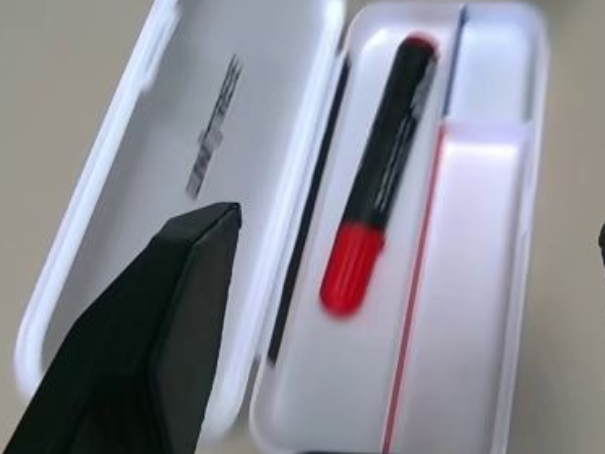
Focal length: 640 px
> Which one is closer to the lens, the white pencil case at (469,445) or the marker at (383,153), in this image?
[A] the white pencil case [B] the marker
A
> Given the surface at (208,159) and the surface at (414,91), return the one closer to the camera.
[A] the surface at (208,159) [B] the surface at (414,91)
A
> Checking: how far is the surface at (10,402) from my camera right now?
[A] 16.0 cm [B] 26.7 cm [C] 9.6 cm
B
